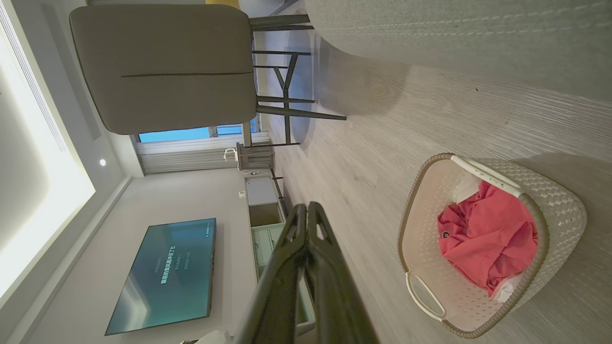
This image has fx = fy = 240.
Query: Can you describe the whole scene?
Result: The picture is turned on its side and shows a room with a pale floor, where a light woven basket holds a red cloth. A brown padded chair and a grey fabric piece of furniture are nearby, and a screen with some text on it is on the far wall. Dark gripper fingers reach in from the bottom edge.
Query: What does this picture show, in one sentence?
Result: It shows a sideways view from a gripper of a living space with a basket of red cloth on the floor, a chair and a wall screen.
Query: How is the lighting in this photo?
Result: The room is brightly lit, with a strong glow from the ceiling.
Query: Who's closer to the camera, the laundry basket at 560,210 or the surface at 540,39?
Result: surface at 540,39
Query: Quick check: how far is the surface at 341,80 from the laundry basket at 560,210, in mm? No need to be exact. Leave out the unit.
Result: 935
